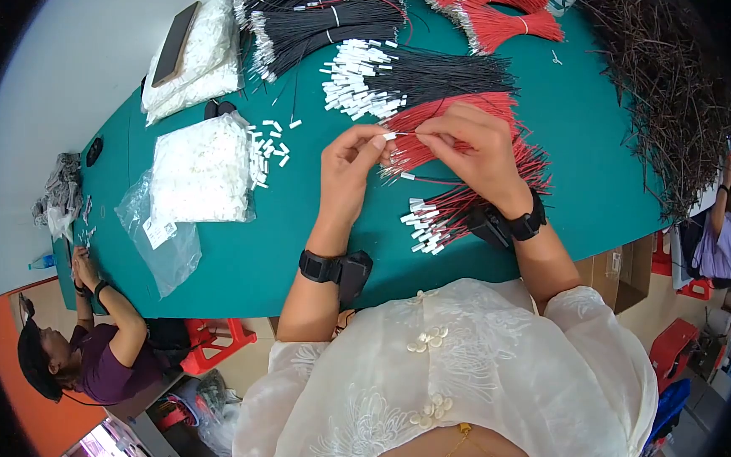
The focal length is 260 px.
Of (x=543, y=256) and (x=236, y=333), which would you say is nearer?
(x=543, y=256)

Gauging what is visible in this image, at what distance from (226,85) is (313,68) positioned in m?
0.15

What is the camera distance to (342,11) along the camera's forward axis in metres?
0.28

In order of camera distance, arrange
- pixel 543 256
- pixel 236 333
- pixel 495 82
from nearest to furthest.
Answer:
pixel 543 256
pixel 495 82
pixel 236 333

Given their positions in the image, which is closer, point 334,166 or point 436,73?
point 334,166

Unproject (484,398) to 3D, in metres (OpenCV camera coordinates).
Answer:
(0.093, 0.133, 0.154)

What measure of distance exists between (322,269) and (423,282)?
0.502 ft

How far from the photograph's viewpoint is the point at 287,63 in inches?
13.28

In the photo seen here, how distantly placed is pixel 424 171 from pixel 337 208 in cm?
14.1

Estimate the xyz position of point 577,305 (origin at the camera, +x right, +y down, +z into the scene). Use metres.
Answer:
(0.243, 0.087, 0.211)

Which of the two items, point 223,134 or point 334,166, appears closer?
point 334,166

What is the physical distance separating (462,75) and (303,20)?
0.25 m

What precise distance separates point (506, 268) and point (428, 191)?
6.46 inches

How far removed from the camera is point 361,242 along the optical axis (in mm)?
383

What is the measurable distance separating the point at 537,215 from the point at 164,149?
22.56 inches

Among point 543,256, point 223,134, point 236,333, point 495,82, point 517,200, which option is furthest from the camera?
point 236,333

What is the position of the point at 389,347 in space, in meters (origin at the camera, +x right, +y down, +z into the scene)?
(0.024, 0.121, 0.244)

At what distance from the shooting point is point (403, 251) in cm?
36.7

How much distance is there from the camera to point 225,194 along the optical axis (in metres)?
0.35

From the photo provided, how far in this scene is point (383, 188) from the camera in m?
0.36

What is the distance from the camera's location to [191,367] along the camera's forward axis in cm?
78.2

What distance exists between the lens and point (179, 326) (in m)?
0.74

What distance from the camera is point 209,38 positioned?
0.26 metres
